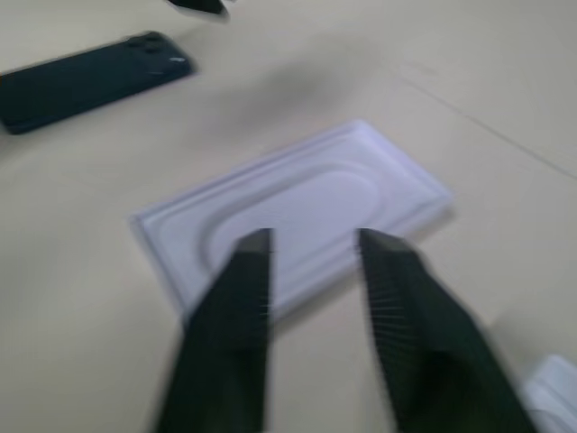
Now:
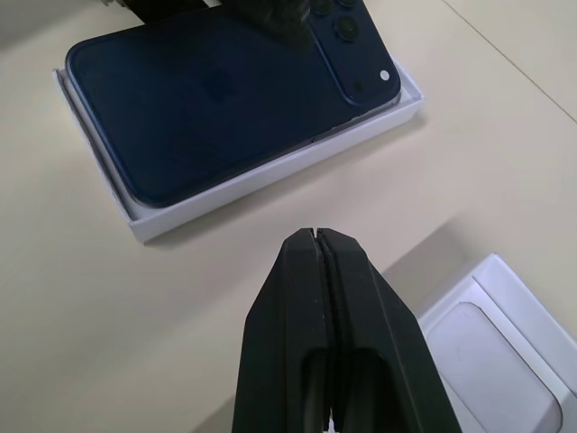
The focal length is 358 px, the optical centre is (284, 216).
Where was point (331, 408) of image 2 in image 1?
on the gripper
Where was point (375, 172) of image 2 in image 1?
hidden
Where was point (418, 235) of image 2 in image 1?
hidden
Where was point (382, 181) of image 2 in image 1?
hidden
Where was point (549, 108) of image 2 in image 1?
out of view
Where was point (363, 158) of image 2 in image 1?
hidden
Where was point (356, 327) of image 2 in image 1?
on the gripper
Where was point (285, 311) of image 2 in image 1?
on the gripper
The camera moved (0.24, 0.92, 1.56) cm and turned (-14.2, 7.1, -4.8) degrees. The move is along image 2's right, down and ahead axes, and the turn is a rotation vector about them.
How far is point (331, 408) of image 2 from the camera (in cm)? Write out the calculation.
In image 1: it moves with the camera, so can't triangulate
Depth ~ 6.4 cm
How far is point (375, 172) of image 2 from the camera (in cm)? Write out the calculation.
In image 1: hidden, so can't triangulate
Depth ~ 18.9 cm
